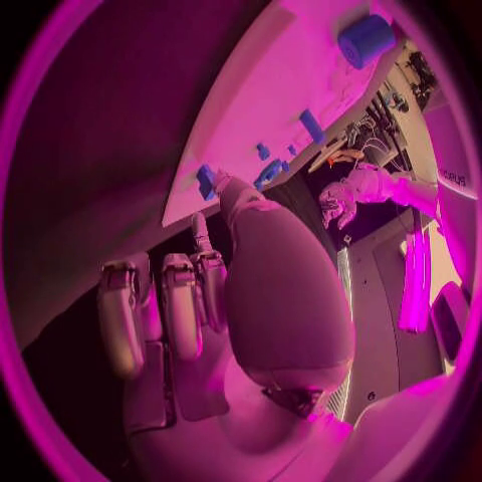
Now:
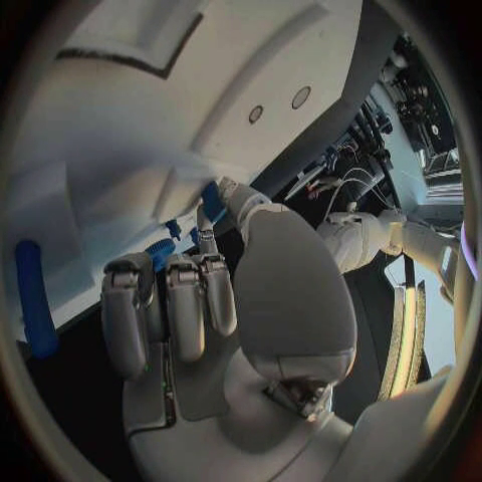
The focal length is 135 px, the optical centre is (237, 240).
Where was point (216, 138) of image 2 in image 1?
[326, 114]
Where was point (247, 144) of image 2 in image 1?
[327, 118]
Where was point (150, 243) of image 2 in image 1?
[275, 158]
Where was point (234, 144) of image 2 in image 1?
[326, 117]
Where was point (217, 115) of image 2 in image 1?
[329, 108]
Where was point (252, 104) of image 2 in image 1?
[337, 106]
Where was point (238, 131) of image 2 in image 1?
[329, 113]
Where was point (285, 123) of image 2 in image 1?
[339, 111]
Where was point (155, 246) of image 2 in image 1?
[276, 161]
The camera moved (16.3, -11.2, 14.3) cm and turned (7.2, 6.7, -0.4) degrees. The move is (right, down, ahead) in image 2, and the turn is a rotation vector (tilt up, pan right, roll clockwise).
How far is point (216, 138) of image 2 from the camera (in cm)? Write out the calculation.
Same point in image 1: (326, 114)
Lens distortion: too large to triangulate
Depth by eye ~ 8.2 cm
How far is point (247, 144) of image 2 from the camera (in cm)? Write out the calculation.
Same point in image 1: (327, 118)
Lens distortion: too large to triangulate
Depth by eye ~ 11.4 cm
